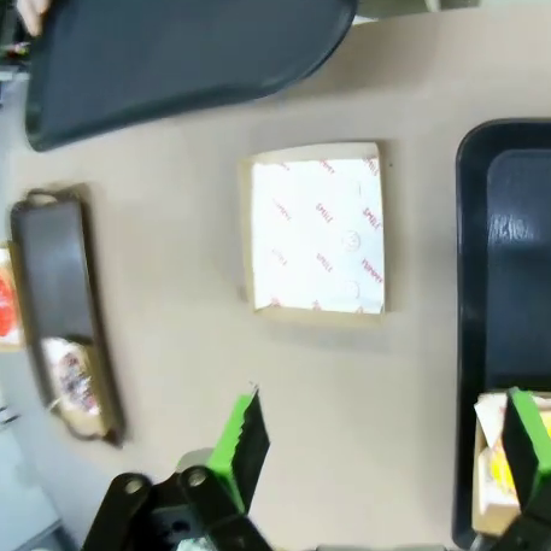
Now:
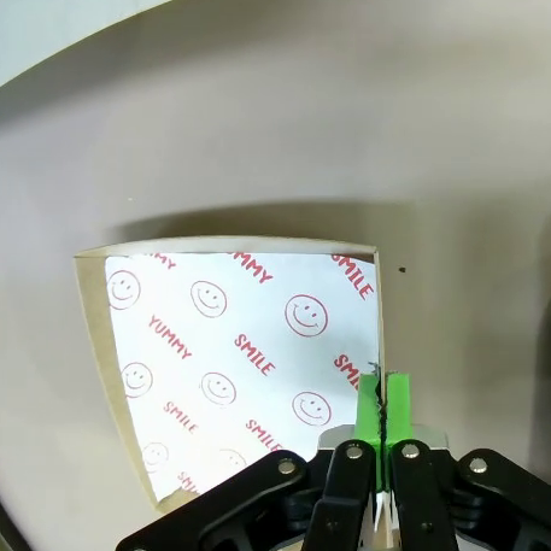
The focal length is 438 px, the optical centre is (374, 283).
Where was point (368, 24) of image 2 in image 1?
[381, 56]
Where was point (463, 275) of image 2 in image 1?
[418, 168]
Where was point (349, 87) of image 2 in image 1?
[371, 83]
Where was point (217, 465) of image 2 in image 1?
[288, 271]
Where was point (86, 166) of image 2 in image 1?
[246, 114]
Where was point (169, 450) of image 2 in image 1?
[263, 263]
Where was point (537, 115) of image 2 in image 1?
[453, 93]
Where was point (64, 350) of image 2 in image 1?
[212, 213]
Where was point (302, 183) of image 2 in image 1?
[349, 125]
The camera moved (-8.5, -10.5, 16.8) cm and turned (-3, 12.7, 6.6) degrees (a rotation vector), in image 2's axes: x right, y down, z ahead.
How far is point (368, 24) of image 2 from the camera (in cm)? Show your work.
Match in image 1: (381, 56)
Lens distortion: too large to triangulate
Depth ≈ 14.1 cm
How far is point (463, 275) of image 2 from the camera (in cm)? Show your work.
Match in image 1: (418, 168)
Lens distortion: small
Corrected for the turn = (418, 168) rotated by (3, -12.7, -6.6) degrees = (305, 144)
Disparity in x = 305 - 463 = -158 px
Pixels from centre = 305 - 374 = -69 px
Depth = (focal length × move right - pixels from centre × move ahead) / disparity = (438 × (-8.5) - (-69) × 16.8) / (-158) = (-3723 - (-1159.2)) / (-158) = -2563.8 / (-158) = 16.2 cm
